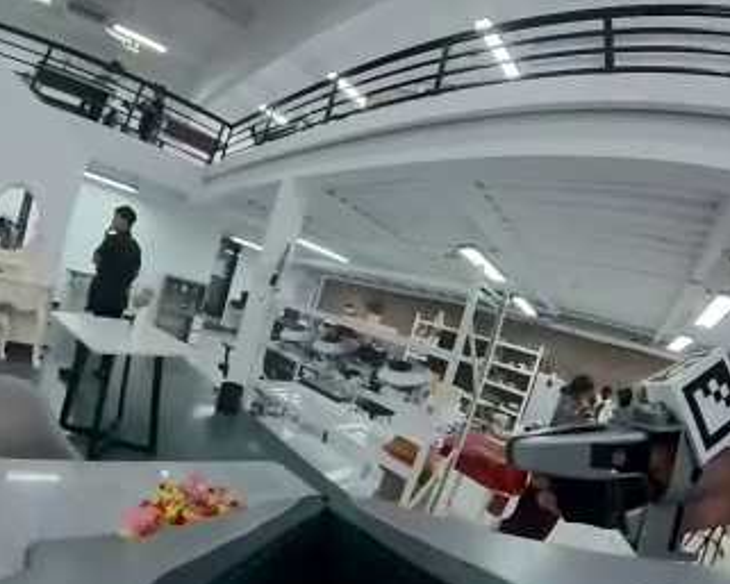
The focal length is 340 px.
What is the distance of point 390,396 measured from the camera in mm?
2310

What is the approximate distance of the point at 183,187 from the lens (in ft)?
15.907

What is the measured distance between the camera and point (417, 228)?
4.767 m

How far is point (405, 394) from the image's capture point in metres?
2.371

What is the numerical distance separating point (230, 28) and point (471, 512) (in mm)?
8387

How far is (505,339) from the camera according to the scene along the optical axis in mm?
6374

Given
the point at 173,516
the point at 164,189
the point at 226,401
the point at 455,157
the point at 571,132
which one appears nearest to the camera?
the point at 173,516

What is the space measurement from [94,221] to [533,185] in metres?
5.908

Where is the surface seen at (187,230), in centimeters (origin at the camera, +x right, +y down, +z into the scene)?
(-318.7, -117.6, 574.1)

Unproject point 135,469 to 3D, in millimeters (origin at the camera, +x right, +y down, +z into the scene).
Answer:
(-511, 394, 607)

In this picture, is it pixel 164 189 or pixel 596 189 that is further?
pixel 164 189

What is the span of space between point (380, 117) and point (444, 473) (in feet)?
9.042

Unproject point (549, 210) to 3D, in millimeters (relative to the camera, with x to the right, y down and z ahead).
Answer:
(1727, -784, 3080)

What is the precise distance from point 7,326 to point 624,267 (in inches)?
246.38

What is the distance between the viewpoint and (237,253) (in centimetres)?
658.9

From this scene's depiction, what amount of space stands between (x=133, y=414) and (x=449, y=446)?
7.991 ft

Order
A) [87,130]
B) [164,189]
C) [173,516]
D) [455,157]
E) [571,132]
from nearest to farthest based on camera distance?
[173,516], [571,132], [455,157], [87,130], [164,189]

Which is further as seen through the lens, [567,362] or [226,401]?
[567,362]

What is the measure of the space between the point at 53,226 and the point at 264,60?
4.416 metres

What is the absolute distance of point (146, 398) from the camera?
2.608m

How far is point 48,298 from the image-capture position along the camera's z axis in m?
2.328

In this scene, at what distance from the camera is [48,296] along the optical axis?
2320 mm

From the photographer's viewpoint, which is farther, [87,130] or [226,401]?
[87,130]
